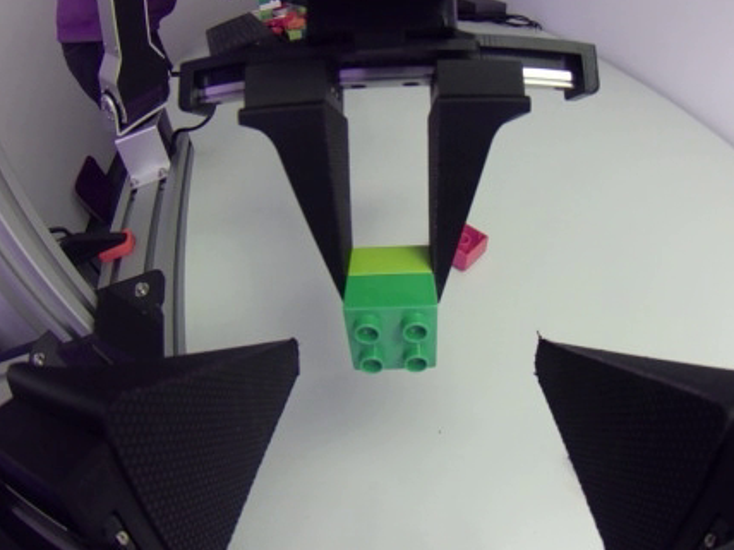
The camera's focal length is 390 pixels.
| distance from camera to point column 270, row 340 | 30.0 cm |
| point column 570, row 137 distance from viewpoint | 45.2 cm |
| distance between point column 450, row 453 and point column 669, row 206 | 37.9 cm |
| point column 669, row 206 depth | 35.3 cm |
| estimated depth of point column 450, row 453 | 23.1 cm |
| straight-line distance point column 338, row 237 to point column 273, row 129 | 4.4 cm |
